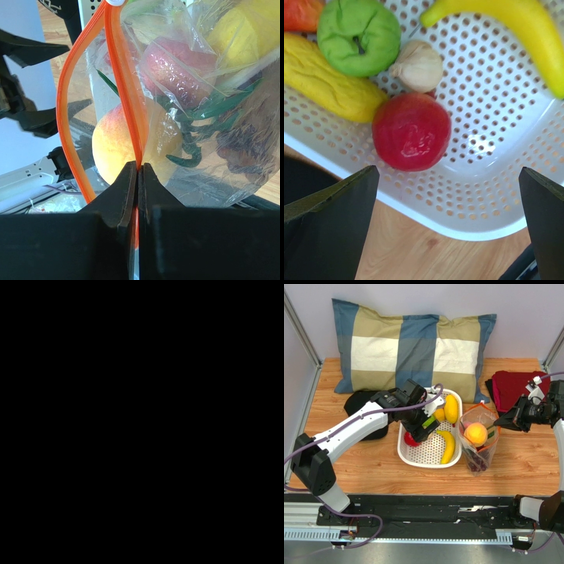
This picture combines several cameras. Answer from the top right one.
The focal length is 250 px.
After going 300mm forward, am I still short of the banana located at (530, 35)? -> no
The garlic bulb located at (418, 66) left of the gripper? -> yes
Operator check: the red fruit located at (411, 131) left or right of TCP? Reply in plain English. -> Compared with the jaws, the red fruit located at (411, 131) is off to the left.
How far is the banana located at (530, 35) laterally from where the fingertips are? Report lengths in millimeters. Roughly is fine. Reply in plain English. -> The off-center distance of the banana located at (530, 35) from the gripper centerline is 72mm to the right.
